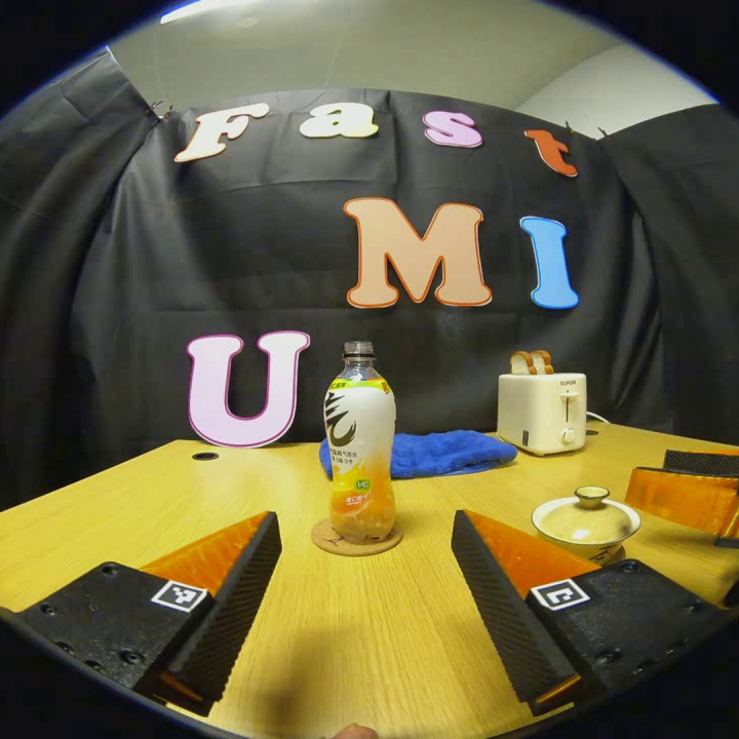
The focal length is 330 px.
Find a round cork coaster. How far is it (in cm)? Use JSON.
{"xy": [328, 540], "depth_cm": 27.3}
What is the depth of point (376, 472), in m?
0.265
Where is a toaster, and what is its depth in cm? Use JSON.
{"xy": [543, 398], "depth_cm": 49.8}
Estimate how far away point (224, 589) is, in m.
0.075
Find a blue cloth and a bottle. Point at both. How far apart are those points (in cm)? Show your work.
Blue cloth: pixel (456, 453), depth ≈ 49.0 cm
Bottle: pixel (355, 409), depth ≈ 25.7 cm
Offset across the image ≈ 18.4 cm
Depth offset = 49.0 − 25.7 = 23.3 cm
Distance = √(offset across the image² + depth offset²) = √(18.4² + 23.3²) = 29.7 cm
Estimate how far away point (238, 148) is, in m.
0.655
